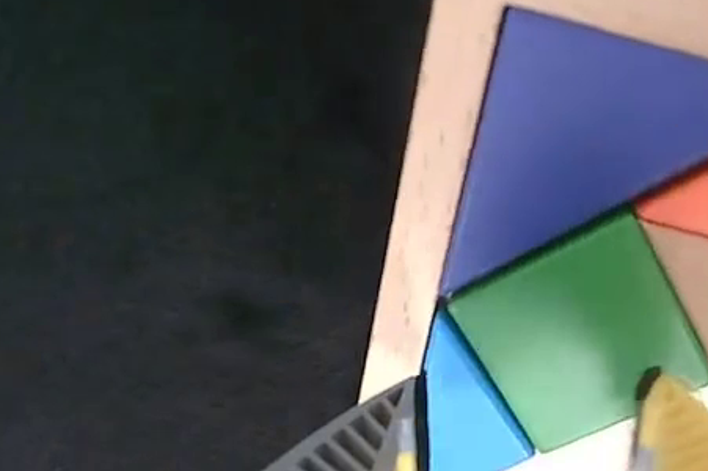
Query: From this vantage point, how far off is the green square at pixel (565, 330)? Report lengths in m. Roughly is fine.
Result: Estimated at 0.13 meters.
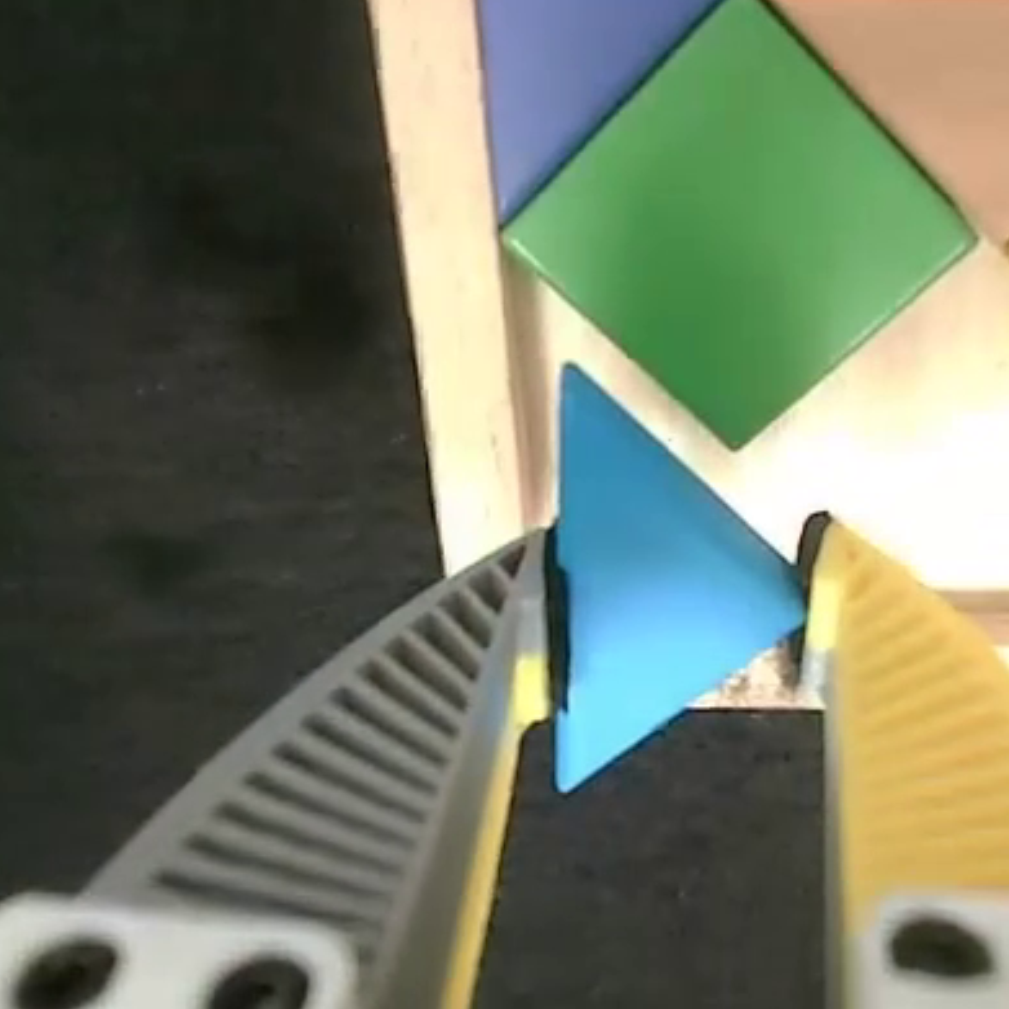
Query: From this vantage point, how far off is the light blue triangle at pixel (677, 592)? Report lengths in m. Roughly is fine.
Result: Estimated at 0.12 meters.
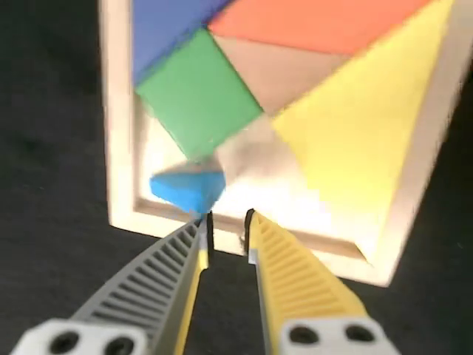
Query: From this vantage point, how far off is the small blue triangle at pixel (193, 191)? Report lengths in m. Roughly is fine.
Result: Estimated at 0.13 meters.
